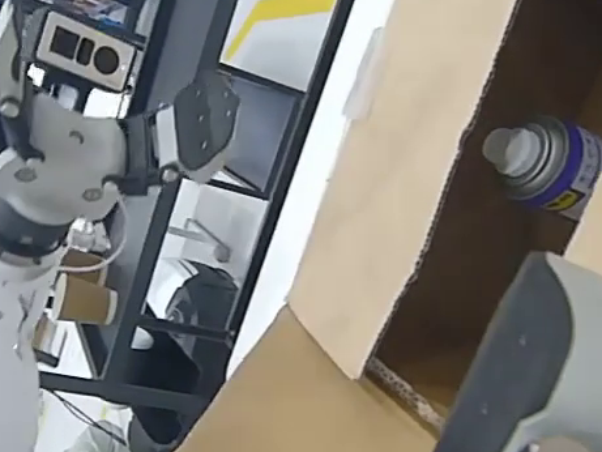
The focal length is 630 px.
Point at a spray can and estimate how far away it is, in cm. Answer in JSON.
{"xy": [551, 162], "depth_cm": 28.8}
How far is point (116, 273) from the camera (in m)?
0.948
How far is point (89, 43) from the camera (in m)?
0.397
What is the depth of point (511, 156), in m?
0.296
